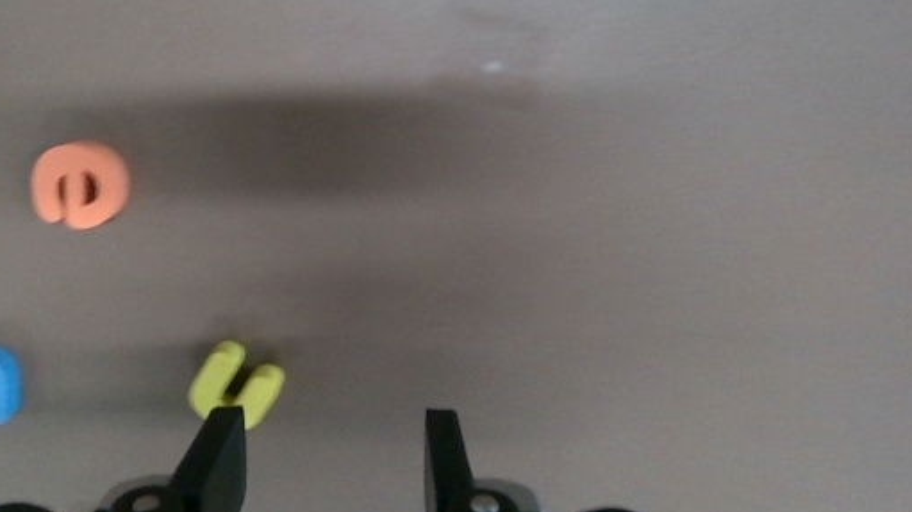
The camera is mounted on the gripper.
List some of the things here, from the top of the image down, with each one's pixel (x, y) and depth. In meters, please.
- orange foam letter: [79, 184], 0.201 m
- yellow foam letter: [211, 384], 0.214 m

